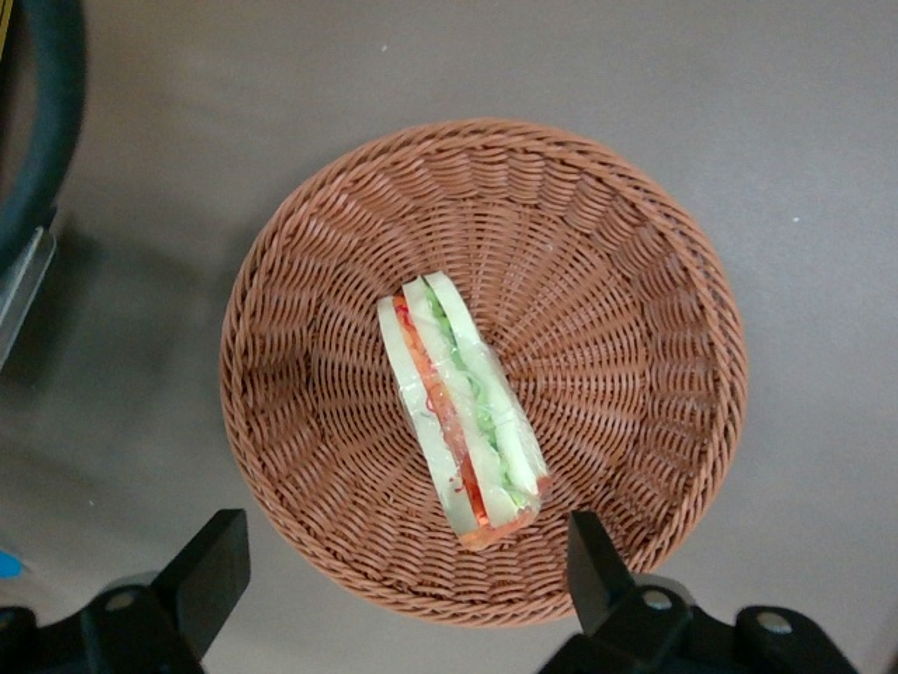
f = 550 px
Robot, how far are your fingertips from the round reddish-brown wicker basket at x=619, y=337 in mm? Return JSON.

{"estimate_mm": 209}

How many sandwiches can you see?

just one

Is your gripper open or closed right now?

My gripper is open, with a wide gap between its two black fingers.

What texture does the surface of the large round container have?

a woven wicker texture

